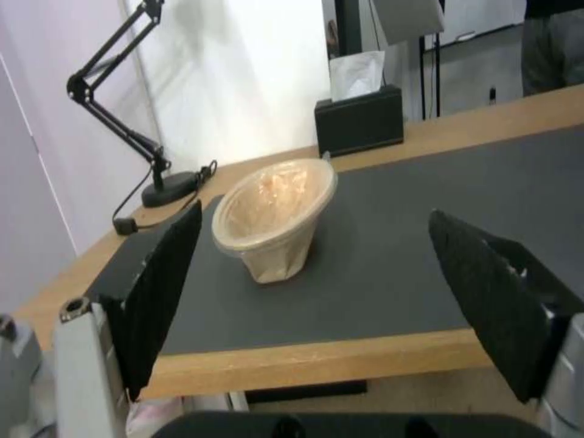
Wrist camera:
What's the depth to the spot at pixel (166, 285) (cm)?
Looks like 10.0 cm.

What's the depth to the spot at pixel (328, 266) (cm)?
Looks like 36.4 cm.

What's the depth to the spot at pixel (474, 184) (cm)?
Looks like 44.0 cm.

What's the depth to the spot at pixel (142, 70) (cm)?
Looks like 85.6 cm.

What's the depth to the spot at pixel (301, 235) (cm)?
Looks like 31.9 cm.

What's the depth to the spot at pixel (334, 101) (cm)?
Looks like 71.4 cm.

